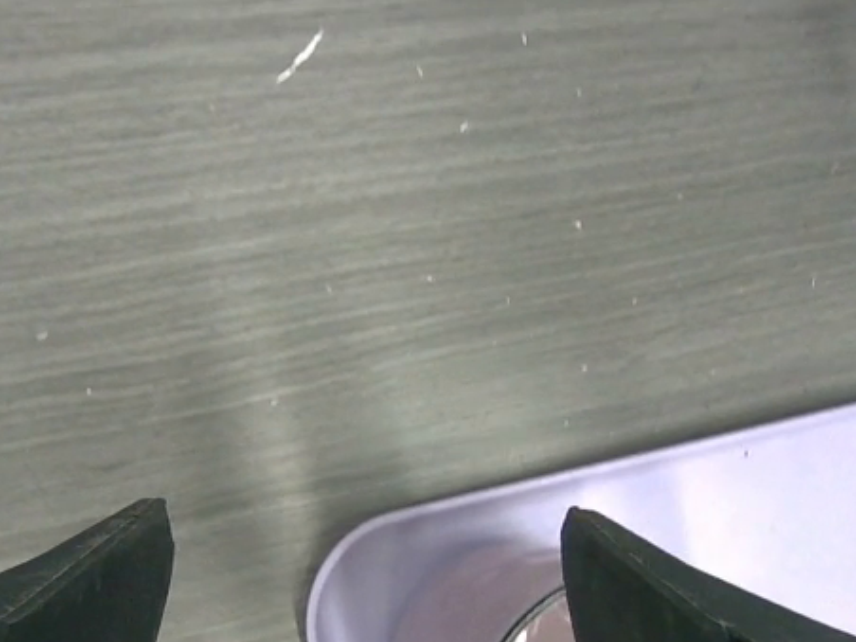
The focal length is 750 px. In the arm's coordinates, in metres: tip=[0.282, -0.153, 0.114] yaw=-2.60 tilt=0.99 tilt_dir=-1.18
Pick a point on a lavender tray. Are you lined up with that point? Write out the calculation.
Lavender tray: pixel (839, 512)
Spot straight below the gripper: (302, 512)
Gap right in the picture ~ 0.208 m
Gap up in the picture ~ 0.001 m
Picture right, in the arm's axes = (cos(yaw), sin(yaw)) = (cos(-2.60), sin(-2.60)) = (-0.857, -0.516)
Picture up, in the arm's axes = (-sin(yaw), cos(yaw)) = (0.516, -0.857)
Move = gap right * picture right + gap up * picture up = 0.208 * (-0.857, -0.516) + 0.001 * (0.516, -0.857) = (-0.178, -0.108) m
Goal = tip + move = (0.282, -0.153) + (-0.178, -0.108) = (0.104, -0.261) m
Distance to move = sqrt((-0.178)**2 + (-0.108)**2) = 0.208 m
Lined up (within 0.02 m)? 0.208 >= 0.02, so no
